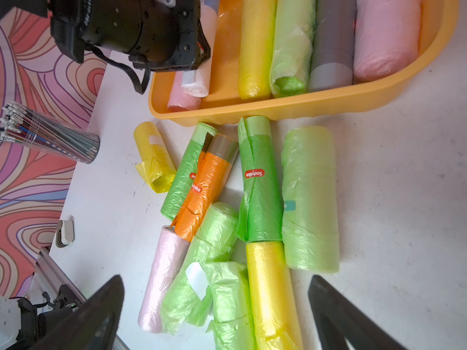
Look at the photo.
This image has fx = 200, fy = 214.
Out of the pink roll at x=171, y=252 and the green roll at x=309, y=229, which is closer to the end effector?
The green roll.

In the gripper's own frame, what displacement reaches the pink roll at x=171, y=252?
2.5 in left; 5.1 in down; 5.6 in forward.

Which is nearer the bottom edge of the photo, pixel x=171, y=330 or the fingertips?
Pixel x=171, y=330.

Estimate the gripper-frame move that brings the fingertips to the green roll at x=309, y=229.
3.6 in right; 1.6 in down; 3.4 in forward.

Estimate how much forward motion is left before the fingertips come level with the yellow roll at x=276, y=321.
Roughly 2.0 in.

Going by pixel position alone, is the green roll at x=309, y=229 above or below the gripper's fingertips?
Above.

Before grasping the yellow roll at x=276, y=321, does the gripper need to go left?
No.

